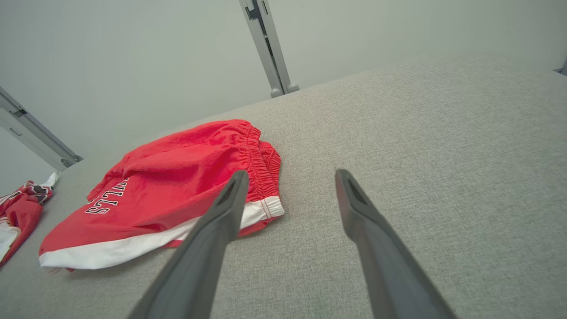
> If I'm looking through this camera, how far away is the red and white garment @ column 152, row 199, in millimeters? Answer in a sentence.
The distance from the camera to the red and white garment @ column 152, row 199 is 265 millimeters.
